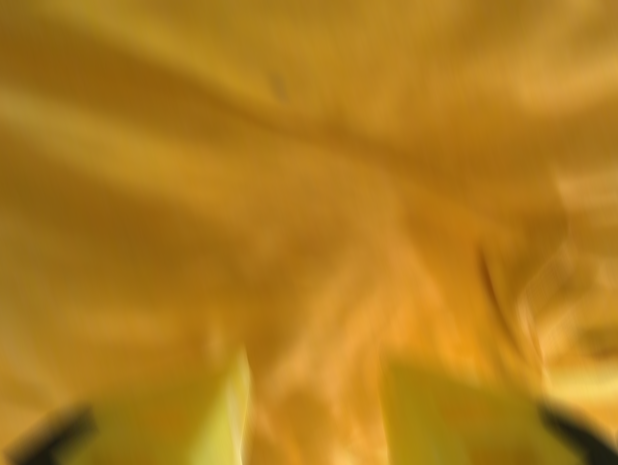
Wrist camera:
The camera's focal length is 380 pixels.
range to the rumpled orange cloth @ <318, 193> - 4 inches
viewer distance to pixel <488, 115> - 4 inches
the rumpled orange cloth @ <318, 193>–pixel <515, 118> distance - 2 inches
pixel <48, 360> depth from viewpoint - 5 inches
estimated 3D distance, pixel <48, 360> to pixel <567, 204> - 7 inches
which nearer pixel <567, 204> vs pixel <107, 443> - pixel <107, 443>
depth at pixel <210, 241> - 4 inches
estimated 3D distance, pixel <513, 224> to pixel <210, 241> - 4 inches
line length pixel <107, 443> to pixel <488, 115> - 4 inches
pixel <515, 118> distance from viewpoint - 4 inches
